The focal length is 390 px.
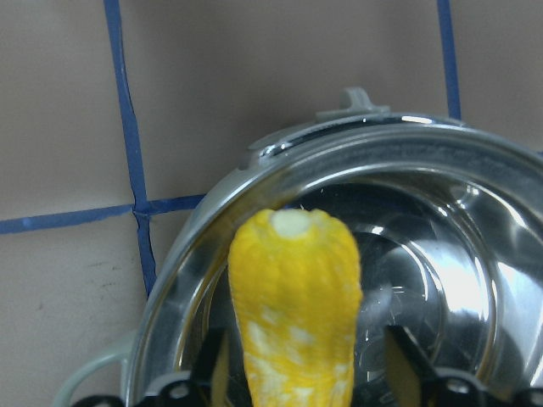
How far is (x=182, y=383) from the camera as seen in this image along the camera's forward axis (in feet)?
0.37

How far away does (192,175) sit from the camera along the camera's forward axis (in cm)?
28.3

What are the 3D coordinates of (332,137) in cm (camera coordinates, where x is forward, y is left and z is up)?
(16.1, -2.4, 2.8)

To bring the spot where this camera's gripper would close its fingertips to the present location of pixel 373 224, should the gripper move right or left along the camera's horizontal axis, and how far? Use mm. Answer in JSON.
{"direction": "right", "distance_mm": 53}

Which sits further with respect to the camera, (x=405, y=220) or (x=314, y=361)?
(x=405, y=220)

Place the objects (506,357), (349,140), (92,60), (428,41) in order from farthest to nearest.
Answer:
(428,41)
(92,60)
(506,357)
(349,140)

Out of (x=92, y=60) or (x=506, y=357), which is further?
(x=92, y=60)

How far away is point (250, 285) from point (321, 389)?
0.06 metres

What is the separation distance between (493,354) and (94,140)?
302mm

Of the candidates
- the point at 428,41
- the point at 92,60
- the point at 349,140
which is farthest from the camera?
the point at 428,41

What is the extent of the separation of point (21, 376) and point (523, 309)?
340 mm

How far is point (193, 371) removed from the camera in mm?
120

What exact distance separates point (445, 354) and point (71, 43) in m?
0.33

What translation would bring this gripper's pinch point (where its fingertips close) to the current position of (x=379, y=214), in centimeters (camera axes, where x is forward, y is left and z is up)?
(9.2, -5.5, 5.1)

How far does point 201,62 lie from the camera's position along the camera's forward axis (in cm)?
27.8

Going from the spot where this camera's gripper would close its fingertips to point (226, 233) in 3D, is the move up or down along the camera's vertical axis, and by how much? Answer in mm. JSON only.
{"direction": "up", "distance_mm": 46}

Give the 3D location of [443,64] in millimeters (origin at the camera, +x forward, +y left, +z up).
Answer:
(297, -128, 107)

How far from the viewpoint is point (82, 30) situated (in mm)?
268

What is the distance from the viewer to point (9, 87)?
0.27 metres

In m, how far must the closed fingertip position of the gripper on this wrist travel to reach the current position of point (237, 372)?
0.09

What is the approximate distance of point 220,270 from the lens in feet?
0.56

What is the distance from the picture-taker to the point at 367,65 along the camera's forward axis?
291 millimetres

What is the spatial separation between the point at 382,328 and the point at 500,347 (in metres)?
0.07

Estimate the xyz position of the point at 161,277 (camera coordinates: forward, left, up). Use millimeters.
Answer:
(153, 44, -28)

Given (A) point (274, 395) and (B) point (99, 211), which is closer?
(A) point (274, 395)

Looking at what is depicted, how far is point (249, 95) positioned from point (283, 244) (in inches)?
6.48

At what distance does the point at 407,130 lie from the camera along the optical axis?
156mm
